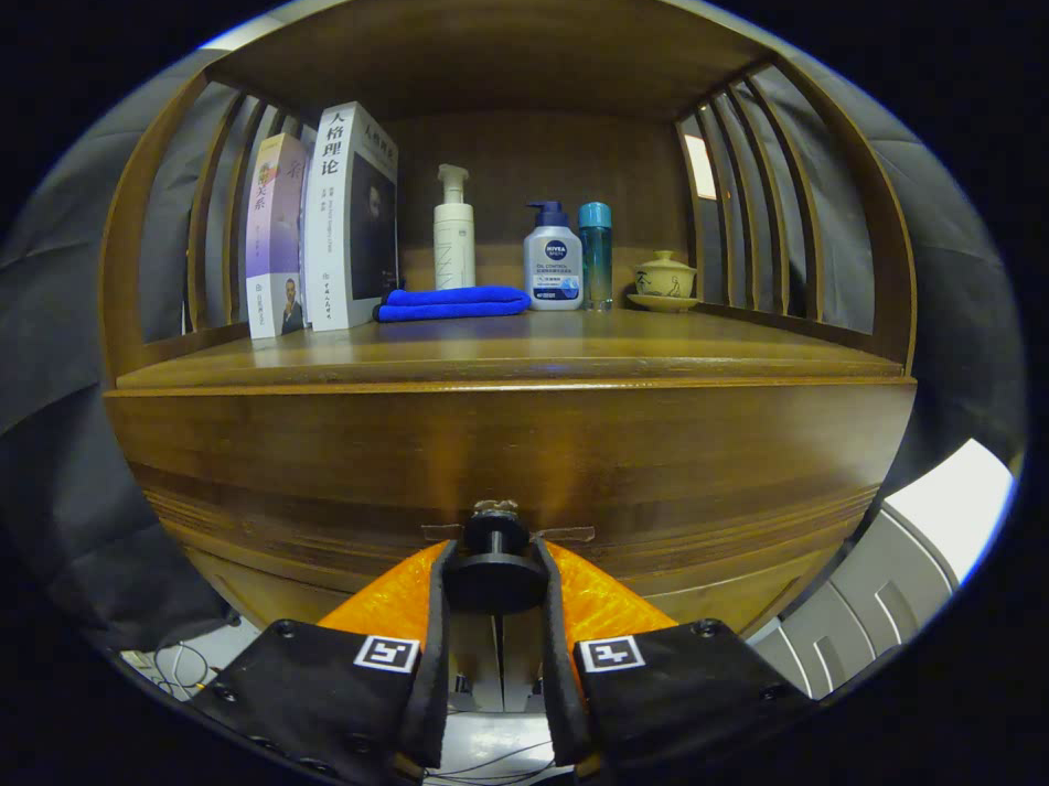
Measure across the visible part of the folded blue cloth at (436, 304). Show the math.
Real span ≈ 13.7 cm
Edges: (380, 307), (531, 299)
Span in the image = √((531 − 380)² + (307 − 299)²) = 151 px
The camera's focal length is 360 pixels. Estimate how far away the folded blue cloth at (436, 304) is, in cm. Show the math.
Depth = focal length × real span / span in the image = 360 × 13.7 / 151 = 32.7 cm
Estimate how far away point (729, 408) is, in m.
0.13
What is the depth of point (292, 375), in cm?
13.9
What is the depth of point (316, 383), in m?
0.14
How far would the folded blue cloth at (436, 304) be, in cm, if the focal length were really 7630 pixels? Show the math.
Depth = focal length × real span / span in the image = 7630 × 13.7 / 151 = 692.3 cm
